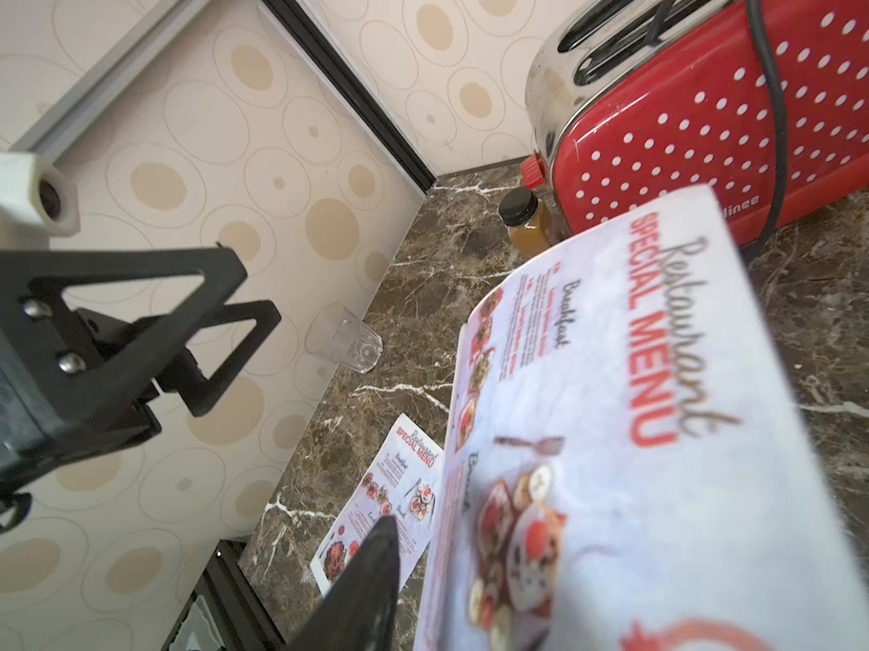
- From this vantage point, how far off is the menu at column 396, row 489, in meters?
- Approximately 0.443 metres
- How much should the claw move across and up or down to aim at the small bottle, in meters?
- 0.052 metres right, 0.009 metres up
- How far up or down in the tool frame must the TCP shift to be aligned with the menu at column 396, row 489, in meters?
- 0.278 metres down
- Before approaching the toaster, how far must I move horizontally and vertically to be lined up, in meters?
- 0.123 metres right, 0.094 metres up
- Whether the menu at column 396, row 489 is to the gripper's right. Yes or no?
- No
